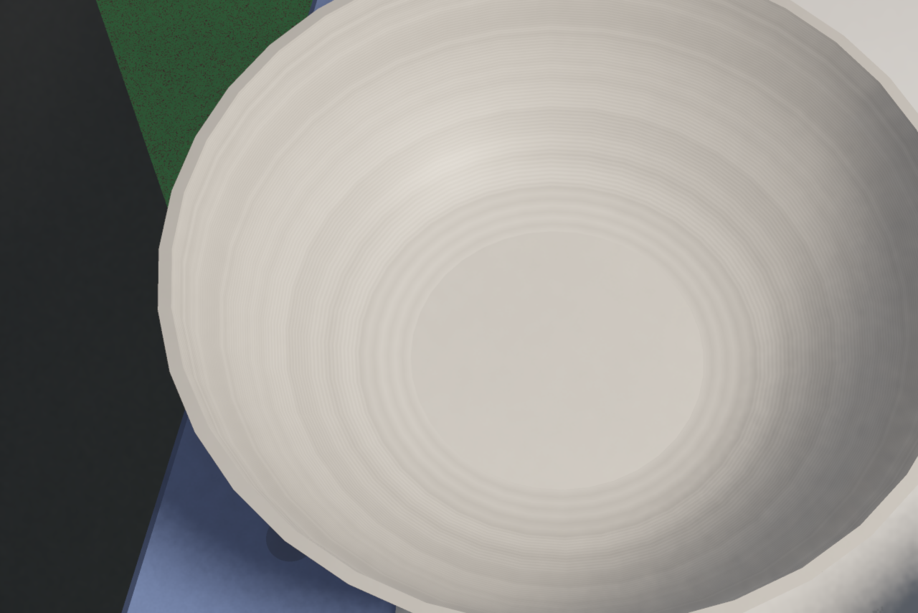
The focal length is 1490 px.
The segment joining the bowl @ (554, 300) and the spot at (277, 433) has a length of 8.7 cm.
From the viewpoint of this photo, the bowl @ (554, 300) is 39.6 cm away.
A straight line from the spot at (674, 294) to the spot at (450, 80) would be 8.4 cm long.
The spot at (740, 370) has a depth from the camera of 38.2 cm.
